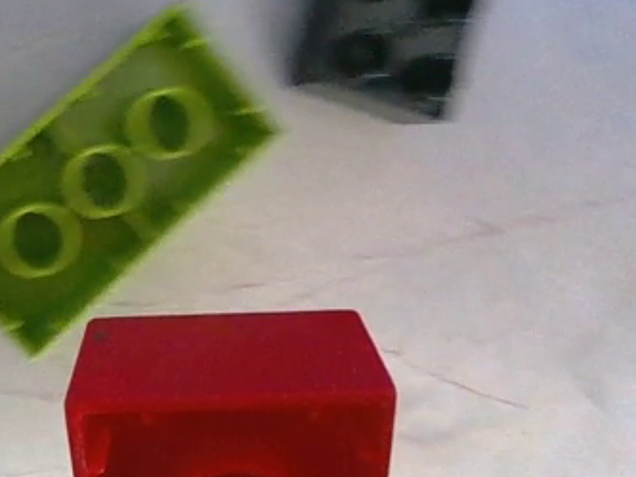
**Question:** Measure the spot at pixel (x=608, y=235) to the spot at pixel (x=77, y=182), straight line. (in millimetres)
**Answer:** Roughly 146 millimetres

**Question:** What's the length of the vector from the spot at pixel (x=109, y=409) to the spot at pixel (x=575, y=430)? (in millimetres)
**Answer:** Roughly 180 millimetres

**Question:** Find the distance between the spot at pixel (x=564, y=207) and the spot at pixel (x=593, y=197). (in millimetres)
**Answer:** Roughly 10 millimetres

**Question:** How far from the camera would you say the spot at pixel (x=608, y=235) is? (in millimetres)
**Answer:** Roughly 213 millimetres

